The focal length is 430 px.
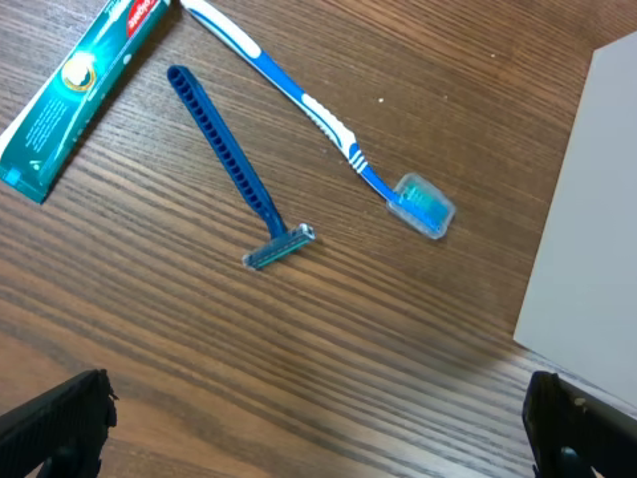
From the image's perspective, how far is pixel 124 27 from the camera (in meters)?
0.208

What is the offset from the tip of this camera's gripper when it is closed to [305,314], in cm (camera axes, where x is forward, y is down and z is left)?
(15.3, 0.9, 0.7)

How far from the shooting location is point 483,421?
267mm

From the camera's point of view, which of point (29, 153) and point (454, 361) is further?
point (454, 361)

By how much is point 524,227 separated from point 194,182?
7.71 inches

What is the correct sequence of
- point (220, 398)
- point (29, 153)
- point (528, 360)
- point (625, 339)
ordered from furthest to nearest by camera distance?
point (528, 360)
point (220, 398)
point (29, 153)
point (625, 339)

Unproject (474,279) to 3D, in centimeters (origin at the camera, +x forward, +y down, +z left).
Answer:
(25.8, 2.4, -9.4)

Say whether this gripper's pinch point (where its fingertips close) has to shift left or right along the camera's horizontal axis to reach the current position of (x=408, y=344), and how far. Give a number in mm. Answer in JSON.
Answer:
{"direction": "right", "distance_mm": 54}

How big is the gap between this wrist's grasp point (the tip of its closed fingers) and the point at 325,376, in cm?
16.4

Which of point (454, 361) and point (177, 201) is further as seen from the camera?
point (454, 361)

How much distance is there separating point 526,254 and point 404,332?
8.9 centimetres

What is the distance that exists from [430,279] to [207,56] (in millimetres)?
177

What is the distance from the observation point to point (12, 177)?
21.8cm

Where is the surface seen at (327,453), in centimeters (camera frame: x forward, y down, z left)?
(25.7, 12.8, -0.5)

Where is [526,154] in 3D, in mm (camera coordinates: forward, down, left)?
(256, -51, -125)

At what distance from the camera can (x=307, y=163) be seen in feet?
0.791

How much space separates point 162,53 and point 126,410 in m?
0.197

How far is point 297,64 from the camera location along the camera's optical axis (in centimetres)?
23.7

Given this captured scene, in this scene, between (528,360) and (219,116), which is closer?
(219,116)

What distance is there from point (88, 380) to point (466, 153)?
22.7cm

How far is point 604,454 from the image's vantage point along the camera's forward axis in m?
0.069

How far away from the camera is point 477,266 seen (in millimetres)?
258

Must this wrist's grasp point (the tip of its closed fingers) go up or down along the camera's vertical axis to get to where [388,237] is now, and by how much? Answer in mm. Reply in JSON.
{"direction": "up", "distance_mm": 35}

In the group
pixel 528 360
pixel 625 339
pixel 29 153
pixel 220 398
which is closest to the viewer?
pixel 625 339

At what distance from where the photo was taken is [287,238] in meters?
0.230

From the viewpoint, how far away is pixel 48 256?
229 mm

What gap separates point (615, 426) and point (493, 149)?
212mm
